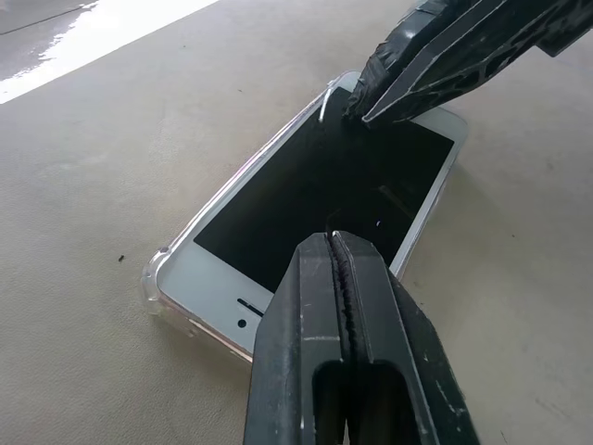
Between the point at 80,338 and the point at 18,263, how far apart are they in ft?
0.092

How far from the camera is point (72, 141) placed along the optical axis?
12.4 cm

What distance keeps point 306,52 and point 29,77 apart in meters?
0.116

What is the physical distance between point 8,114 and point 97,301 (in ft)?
0.270

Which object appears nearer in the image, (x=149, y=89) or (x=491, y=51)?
(x=491, y=51)

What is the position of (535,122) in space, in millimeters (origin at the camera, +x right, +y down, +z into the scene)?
(113, -48, 172)

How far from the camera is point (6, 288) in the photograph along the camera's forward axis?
9.0 centimetres

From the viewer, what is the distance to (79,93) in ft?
0.451

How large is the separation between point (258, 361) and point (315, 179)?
75 mm

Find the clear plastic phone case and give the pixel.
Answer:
[153, 278]

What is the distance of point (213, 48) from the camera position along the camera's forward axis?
0.166 m

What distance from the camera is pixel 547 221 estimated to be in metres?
0.136

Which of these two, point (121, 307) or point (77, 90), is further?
point (77, 90)

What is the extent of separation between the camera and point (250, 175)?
12.6cm

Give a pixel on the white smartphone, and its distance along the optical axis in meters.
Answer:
[315,184], 0.124 meters

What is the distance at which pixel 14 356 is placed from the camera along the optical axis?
0.271ft

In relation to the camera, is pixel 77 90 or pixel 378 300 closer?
pixel 378 300

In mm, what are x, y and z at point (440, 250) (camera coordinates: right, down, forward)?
(48, 9, 121)

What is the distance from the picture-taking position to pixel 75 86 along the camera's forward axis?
5.49 inches
